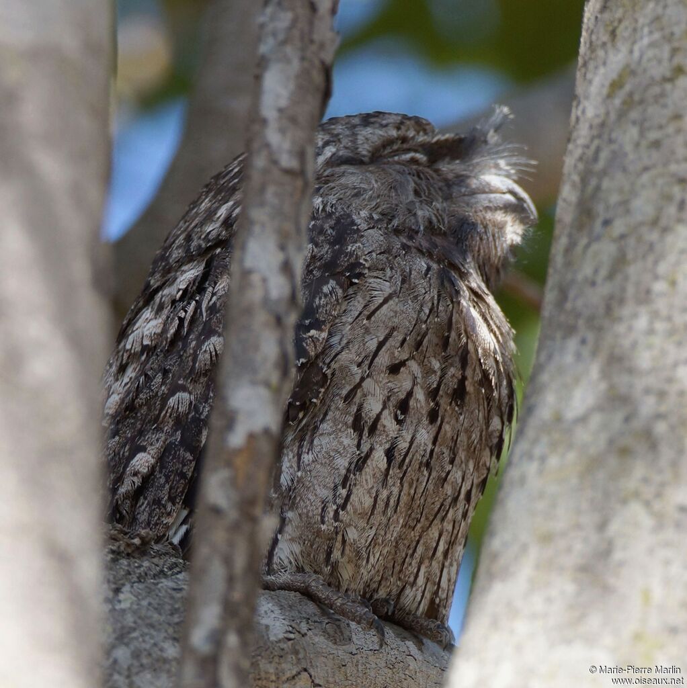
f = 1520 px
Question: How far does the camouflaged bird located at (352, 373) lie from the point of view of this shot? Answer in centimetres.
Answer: Roughly 68.7 cm.

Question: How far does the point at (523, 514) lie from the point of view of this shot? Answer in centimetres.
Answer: Roughly 44.2 cm.

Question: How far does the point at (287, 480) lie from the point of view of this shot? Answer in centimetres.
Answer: Roughly 67.1 cm.

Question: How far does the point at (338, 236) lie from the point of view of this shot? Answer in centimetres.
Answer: Roughly 71.6 cm.

